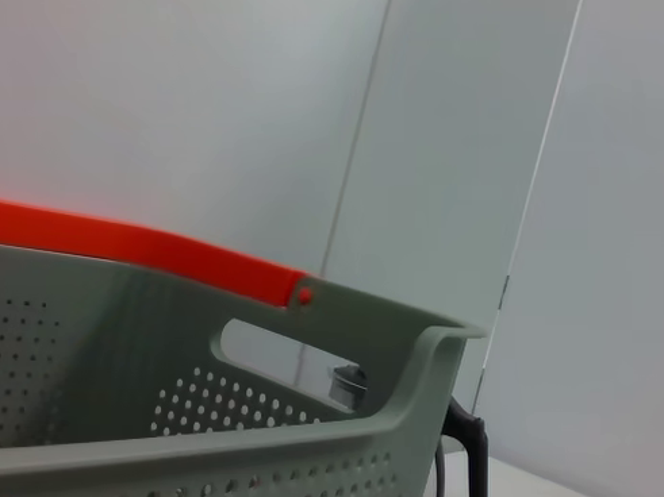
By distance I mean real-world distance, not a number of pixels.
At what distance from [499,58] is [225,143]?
383mm

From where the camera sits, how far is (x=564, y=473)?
0.93 metres

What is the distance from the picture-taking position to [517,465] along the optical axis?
96.3cm

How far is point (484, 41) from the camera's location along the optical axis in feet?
2.63

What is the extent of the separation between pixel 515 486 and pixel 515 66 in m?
0.44

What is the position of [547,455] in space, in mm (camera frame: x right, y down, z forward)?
(245, 237, 944)

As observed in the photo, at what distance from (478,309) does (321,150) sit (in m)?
0.37

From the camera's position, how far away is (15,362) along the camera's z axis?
1.511ft

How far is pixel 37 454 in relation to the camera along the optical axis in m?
0.19

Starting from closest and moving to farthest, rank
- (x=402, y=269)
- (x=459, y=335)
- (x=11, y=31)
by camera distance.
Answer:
(x=459, y=335), (x=11, y=31), (x=402, y=269)

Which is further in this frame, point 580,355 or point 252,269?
point 580,355

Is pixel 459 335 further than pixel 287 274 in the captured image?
No

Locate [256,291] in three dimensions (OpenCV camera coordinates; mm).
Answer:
(-44, 25, 475)

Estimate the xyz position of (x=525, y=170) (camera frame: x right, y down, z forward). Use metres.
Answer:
(0.224, -0.090, 0.959)

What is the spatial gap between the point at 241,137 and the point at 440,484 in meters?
0.29

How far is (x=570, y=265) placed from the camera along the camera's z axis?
0.95 m

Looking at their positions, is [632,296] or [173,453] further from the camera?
[632,296]

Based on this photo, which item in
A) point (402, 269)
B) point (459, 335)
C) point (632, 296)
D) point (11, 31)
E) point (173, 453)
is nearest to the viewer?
point (173, 453)

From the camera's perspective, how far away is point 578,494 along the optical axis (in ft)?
2.96

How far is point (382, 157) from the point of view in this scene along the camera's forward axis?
706 mm

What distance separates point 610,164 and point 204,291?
599 mm

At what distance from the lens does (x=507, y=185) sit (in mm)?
928

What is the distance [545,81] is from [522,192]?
12.8cm
